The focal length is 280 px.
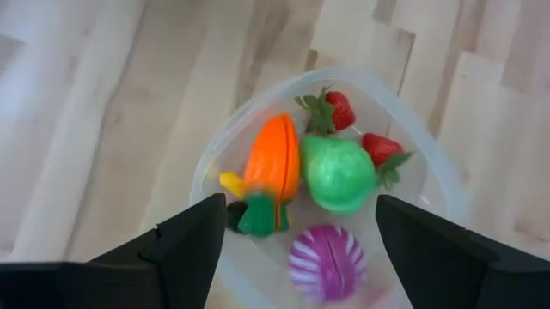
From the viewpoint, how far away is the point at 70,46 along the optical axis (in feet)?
0.777

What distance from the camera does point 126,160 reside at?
0.233 metres

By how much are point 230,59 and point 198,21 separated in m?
0.045

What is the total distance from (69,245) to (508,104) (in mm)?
411

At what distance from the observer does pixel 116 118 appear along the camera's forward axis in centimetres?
23.5

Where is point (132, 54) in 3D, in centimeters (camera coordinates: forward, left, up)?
(24.1, 12.6, 9.0)

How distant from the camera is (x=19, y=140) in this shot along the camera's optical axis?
0.228 meters

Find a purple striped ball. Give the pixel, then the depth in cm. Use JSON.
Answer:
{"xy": [326, 263], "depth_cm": 19.1}

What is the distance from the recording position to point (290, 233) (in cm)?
23.6

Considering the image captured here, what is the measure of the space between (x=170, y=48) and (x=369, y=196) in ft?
0.717

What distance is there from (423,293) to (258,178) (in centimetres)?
12.9

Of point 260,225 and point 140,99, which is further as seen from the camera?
point 140,99

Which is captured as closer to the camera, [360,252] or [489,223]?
[360,252]

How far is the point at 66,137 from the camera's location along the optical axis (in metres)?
0.231

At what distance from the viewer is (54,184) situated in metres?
0.227

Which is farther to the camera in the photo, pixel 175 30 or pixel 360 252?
pixel 175 30

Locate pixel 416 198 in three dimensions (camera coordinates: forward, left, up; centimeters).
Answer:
(24.8, -12.4, -3.7)

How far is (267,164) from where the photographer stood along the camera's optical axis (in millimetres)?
195
